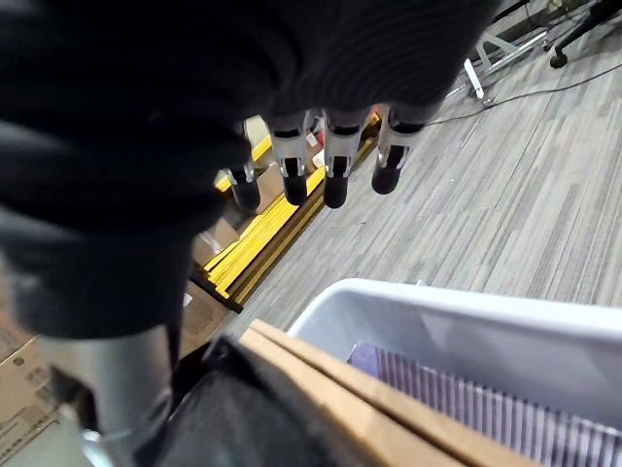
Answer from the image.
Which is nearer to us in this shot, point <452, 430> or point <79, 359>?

Of point <452, 430> and point <79, 359>, the camera is closer to point <79, 359>.

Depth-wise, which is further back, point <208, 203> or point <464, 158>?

Between point <464, 158> and point <208, 203>, the one that lies farther from the camera is point <464, 158>.

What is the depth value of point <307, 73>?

The camera is separated from point <307, 73> by 70 millimetres.

